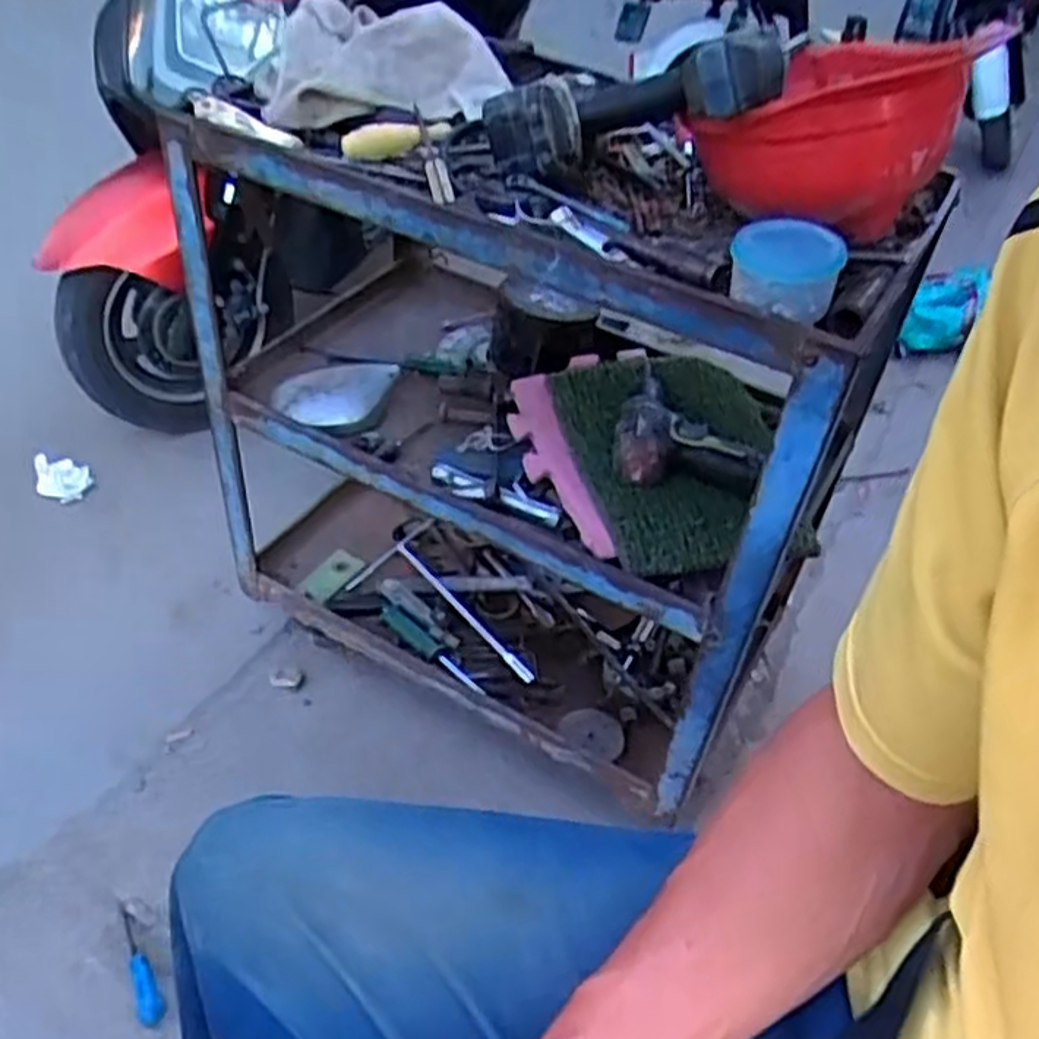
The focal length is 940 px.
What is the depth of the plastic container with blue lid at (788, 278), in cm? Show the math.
Edge pixels: (730, 256), (848, 256)
Real span ~ 8.8 cm
Span in pixels = 848 - 730 = 118 px
Depth = focal length * real span / span in pixels = 940 * 8.8 / 118 = 70.1 cm
